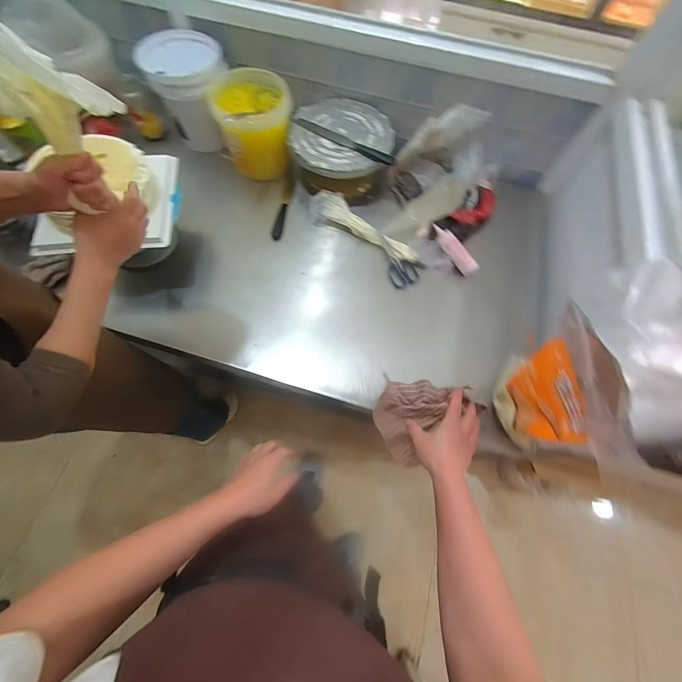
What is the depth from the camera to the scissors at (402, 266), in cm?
83.7
